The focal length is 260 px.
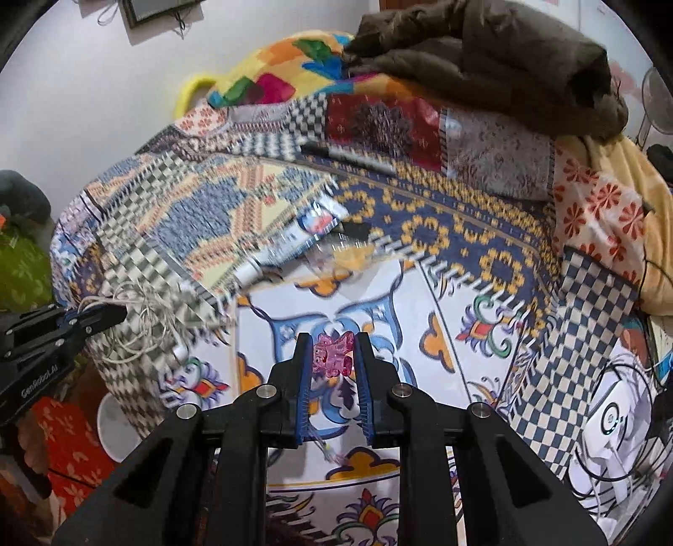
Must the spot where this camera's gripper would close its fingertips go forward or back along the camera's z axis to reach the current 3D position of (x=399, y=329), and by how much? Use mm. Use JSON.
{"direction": "forward", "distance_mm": 36}

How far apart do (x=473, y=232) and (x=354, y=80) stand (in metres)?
0.324

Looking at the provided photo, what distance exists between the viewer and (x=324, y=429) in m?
0.137

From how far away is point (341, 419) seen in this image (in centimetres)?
13.9

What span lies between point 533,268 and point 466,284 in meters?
0.074

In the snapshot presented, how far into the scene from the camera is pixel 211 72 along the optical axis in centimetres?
94.9

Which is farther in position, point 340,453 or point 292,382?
point 340,453

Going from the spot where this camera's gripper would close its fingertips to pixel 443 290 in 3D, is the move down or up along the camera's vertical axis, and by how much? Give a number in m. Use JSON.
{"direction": "up", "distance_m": 0.027}

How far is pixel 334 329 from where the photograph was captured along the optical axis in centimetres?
17.2

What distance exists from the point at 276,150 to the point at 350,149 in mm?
103

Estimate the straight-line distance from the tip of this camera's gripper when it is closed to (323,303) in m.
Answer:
0.058

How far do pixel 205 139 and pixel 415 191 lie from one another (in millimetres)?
423

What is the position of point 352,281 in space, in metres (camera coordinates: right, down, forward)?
(0.017, 0.003, 0.191)

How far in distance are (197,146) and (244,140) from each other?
0.114 m

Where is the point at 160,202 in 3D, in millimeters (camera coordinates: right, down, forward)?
(-247, -111, 312)

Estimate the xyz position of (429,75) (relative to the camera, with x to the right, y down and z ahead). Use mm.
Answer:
(139, -278, 256)

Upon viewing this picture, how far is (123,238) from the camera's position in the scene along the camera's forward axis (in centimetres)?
28.5

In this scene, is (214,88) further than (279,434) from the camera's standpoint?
Yes

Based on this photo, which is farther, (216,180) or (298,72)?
(298,72)

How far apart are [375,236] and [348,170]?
0.336ft

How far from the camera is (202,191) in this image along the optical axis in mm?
290

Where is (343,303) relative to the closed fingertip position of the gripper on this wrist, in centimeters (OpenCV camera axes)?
(1.0, -1.8, 5.3)

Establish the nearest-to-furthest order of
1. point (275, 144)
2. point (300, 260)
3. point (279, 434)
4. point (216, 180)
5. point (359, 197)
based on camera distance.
1. point (279, 434)
2. point (300, 260)
3. point (359, 197)
4. point (216, 180)
5. point (275, 144)

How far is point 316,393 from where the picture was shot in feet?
0.493

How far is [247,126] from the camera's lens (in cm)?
51.6

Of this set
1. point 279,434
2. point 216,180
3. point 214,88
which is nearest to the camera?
point 279,434

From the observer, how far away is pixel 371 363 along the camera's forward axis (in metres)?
0.090
